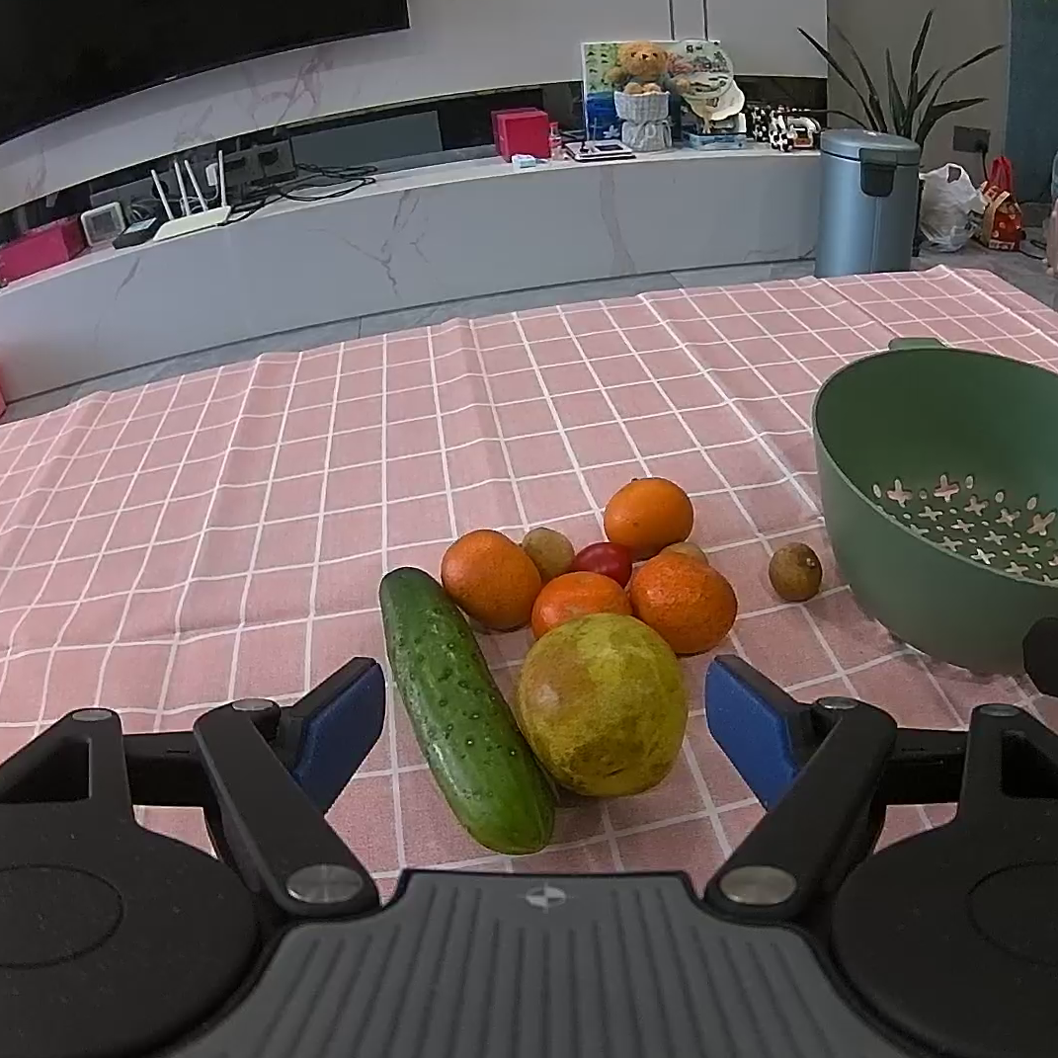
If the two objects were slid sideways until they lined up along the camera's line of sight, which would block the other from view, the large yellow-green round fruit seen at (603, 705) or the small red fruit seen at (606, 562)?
The large yellow-green round fruit.
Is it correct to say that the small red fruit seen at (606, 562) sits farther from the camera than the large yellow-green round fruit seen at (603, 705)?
Yes.
